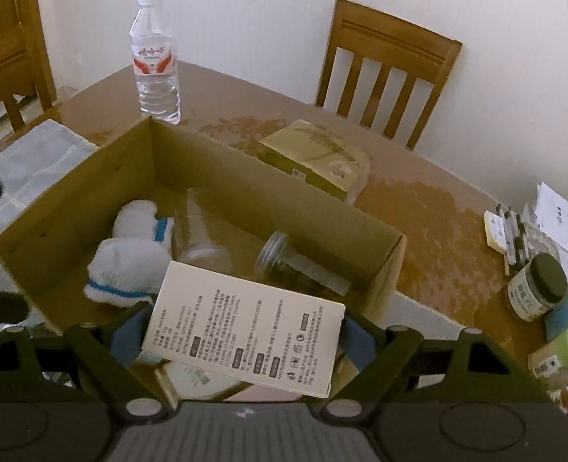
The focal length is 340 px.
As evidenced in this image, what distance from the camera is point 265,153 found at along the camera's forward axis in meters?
0.419

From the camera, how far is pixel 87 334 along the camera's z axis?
80mm

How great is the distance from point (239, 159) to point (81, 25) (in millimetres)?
1703

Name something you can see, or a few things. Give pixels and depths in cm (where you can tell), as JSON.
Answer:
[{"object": "white printed box", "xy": [247, 335], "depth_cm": 12.1}, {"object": "open cardboard box", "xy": [375, 237], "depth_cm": 29.5}, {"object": "table", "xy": [438, 213], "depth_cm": 47.6}, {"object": "jar", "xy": [302, 271], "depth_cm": 31.6}, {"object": "water bottle", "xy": [156, 59]}, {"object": "clear cup", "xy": [197, 241]}]

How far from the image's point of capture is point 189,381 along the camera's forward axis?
25.1 cm

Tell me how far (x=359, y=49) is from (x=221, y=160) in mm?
775

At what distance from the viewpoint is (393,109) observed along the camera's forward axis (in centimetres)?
96.3

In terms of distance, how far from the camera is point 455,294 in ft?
1.273

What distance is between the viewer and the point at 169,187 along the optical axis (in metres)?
0.387

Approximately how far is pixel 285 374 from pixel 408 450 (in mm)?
77

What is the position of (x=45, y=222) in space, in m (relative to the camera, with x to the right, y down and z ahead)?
(-0.209, -0.008, 0.247)

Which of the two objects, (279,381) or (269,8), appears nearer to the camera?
(279,381)

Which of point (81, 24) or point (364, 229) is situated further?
point (81, 24)

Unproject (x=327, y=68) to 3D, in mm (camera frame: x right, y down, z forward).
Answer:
(140, -483, 935)

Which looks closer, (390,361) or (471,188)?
(390,361)

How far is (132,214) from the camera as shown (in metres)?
0.324

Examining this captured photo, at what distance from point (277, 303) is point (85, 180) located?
0.806ft

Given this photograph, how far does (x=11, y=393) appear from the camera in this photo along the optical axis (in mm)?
45
